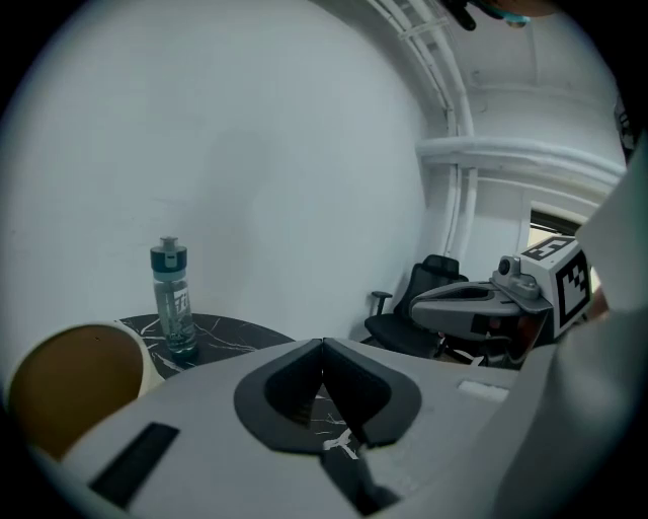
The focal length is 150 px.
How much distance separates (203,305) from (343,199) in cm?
82.1

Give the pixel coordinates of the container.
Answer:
(71, 386)

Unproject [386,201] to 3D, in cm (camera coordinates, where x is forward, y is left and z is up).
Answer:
(103.5, -46.5, 43.5)

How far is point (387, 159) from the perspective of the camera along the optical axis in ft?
3.09

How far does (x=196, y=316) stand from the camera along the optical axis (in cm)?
37.8

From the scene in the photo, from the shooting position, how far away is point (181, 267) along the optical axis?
0.22 meters

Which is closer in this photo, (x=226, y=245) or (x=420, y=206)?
(x=226, y=245)

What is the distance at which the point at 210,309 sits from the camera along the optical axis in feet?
1.66

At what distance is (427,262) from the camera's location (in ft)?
4.31

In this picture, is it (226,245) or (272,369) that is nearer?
(272,369)

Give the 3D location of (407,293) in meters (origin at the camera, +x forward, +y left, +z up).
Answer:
(1.355, -0.820, -0.321)

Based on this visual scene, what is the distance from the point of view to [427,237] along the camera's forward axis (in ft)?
5.43

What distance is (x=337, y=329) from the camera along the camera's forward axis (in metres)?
1.06

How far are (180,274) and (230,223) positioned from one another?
0.32m

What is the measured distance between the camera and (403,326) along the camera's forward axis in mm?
1128

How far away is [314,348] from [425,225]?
2078 millimetres

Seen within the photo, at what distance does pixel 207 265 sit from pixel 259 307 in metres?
0.29
